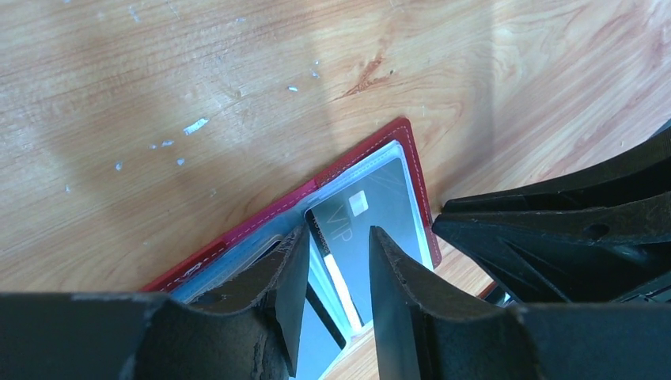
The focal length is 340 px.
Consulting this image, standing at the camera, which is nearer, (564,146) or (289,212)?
(289,212)

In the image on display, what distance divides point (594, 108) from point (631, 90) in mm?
74

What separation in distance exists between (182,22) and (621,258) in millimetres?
183

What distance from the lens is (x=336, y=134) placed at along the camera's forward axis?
14.8cm

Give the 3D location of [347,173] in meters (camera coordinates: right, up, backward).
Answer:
(0.003, 0.009, -0.156)

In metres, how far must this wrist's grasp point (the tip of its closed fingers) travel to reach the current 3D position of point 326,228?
0.01

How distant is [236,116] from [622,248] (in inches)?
6.03

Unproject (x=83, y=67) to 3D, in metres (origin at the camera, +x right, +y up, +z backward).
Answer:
(-0.071, 0.035, -0.093)

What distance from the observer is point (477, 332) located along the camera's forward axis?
0.04 m

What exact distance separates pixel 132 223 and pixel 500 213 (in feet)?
0.53

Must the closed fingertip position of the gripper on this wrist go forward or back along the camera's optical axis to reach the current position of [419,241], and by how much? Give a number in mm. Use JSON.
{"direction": "forward", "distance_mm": 50}

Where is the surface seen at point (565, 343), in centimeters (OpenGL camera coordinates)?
(2.0, -1.4, -3.1)

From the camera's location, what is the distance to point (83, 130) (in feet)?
0.32

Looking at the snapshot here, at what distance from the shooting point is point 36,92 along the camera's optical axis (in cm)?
8.9

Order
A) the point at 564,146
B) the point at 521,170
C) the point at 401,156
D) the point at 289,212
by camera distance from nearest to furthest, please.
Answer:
the point at 289,212
the point at 401,156
the point at 521,170
the point at 564,146

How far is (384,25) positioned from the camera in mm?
144

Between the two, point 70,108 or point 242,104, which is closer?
point 70,108

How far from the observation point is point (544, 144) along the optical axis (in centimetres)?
26.0

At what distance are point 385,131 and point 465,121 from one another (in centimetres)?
6.1

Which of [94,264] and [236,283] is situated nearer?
[236,283]

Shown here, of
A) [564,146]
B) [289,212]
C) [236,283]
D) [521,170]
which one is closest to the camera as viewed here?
[236,283]

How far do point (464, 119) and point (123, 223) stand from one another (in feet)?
0.56

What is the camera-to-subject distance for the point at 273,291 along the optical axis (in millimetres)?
79

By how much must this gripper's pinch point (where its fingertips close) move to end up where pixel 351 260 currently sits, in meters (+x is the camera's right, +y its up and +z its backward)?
(0.006, -0.016, -0.022)

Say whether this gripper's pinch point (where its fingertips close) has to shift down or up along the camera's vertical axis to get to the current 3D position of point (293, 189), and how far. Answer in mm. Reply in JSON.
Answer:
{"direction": "up", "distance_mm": 19}

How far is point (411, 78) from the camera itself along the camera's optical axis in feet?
0.53

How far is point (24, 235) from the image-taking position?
0.10 metres
